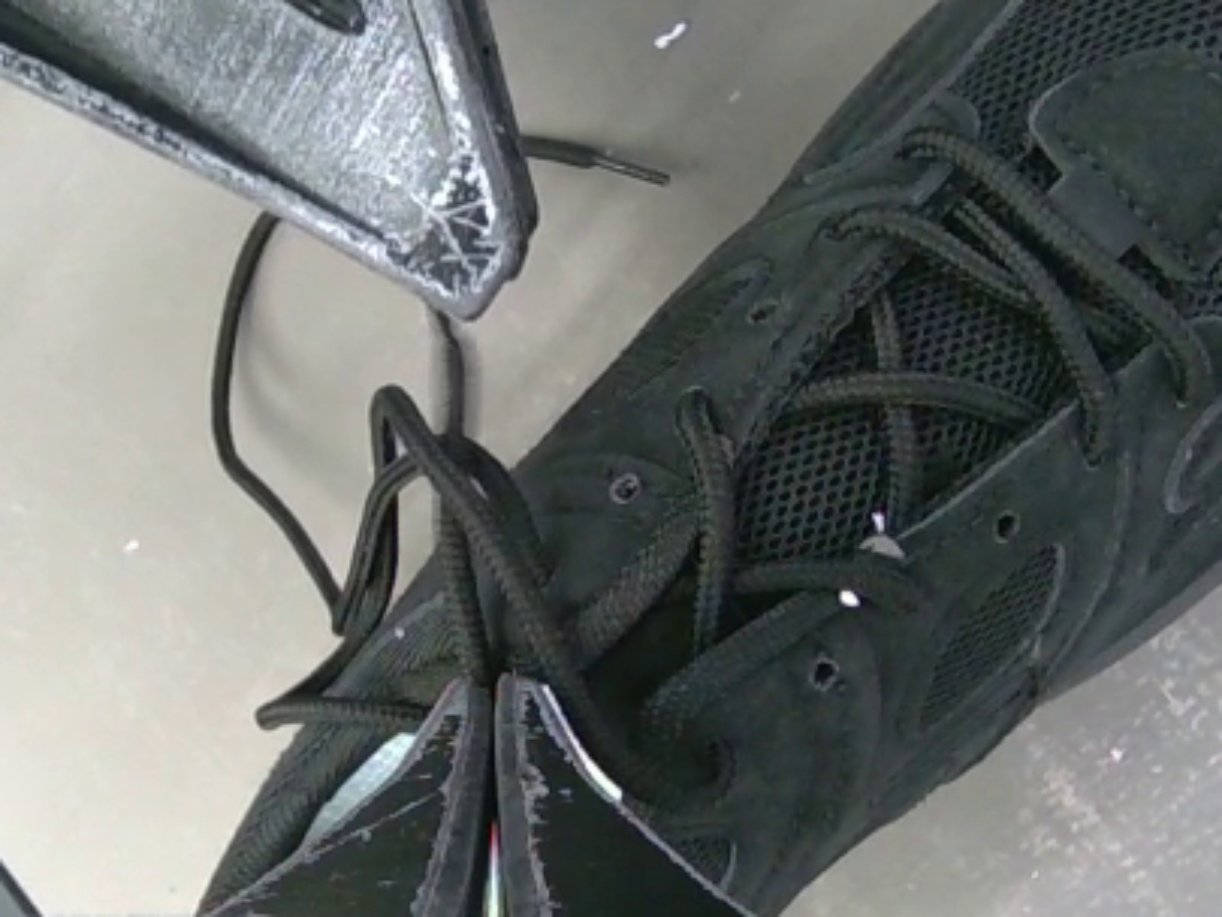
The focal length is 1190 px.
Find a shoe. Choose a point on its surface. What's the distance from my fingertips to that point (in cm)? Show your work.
Where the fingertips would meet: pixel (495, 701), depth ≈ 14.9 cm
Shoe: pixel (1123, 245), depth ≈ 14.8 cm
Ahead = object depth - fingertip depth = 14.8 - 14.9 = -0.1 cm
Right of the fingertips ≈ 8.0 cm
Down from the fingertips ≈ -5.7 cm
Straight-line distance = √(ahead² + right² + down²) = √((-0.1)² + 8.0² + (-5.7)²) = 9.8 cm
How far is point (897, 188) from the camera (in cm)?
15.4
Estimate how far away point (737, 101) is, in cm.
23.6
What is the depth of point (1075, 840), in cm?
23.3
